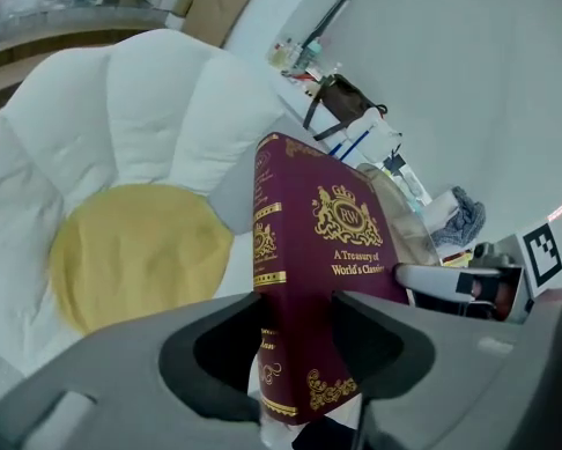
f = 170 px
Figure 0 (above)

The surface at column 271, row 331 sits 110 millimeters from the camera.
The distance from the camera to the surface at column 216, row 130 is 382 millimeters.
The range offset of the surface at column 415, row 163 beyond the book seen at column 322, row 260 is 632 millimeters.
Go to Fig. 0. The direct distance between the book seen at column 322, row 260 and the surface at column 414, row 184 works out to 912 millimeters.
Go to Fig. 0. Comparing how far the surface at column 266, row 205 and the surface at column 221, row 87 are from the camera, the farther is the surface at column 221, row 87.
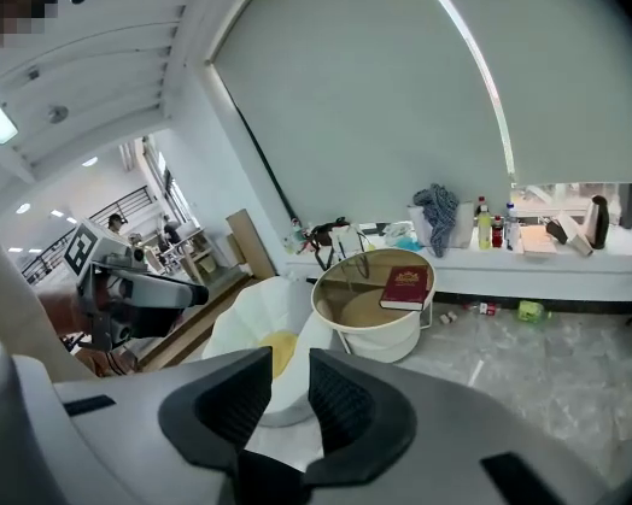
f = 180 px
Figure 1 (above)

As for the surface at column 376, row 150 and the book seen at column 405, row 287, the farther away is the surface at column 376, row 150.
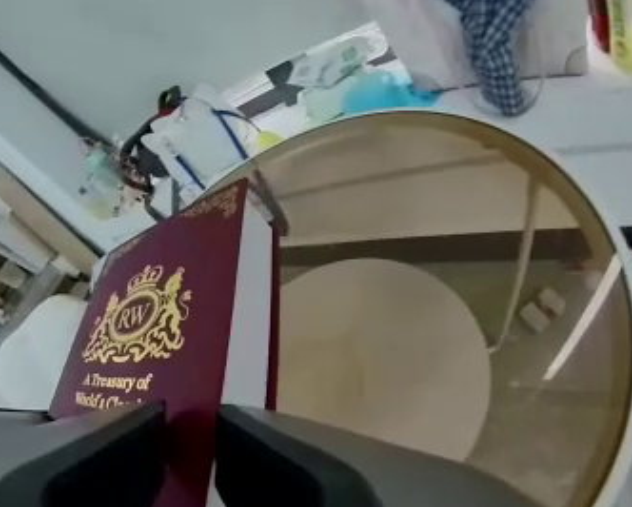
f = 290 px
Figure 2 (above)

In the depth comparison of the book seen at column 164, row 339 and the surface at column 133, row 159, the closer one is the book seen at column 164, row 339.
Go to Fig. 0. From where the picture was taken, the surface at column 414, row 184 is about 724 millimeters away.
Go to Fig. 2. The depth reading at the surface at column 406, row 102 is 499 millimeters.
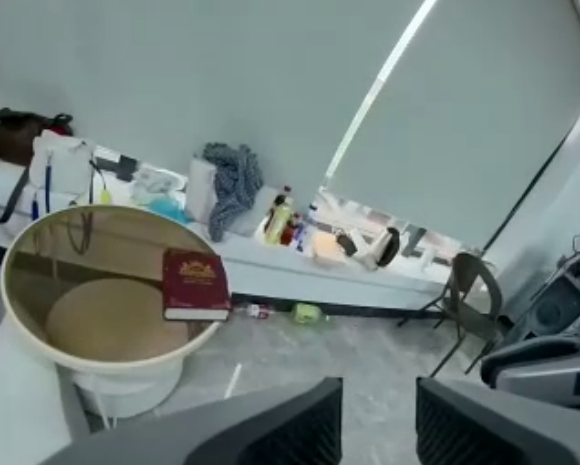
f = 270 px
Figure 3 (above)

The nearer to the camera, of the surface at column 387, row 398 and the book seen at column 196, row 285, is the book seen at column 196, row 285.
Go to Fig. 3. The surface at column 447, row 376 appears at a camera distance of 1413 millimeters.
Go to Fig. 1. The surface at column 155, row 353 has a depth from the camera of 1432 millimeters.
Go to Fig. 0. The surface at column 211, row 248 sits 398 millimeters from the camera.
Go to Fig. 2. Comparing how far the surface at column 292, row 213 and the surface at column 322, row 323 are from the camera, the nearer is the surface at column 322, row 323.
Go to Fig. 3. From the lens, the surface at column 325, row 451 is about 94 millimeters away.
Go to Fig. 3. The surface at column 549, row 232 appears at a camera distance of 1682 millimeters.
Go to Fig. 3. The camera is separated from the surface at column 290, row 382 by 1135 millimeters.
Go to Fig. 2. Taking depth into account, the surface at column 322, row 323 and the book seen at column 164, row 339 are 457 millimeters apart.
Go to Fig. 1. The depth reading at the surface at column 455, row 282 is 964 millimeters.
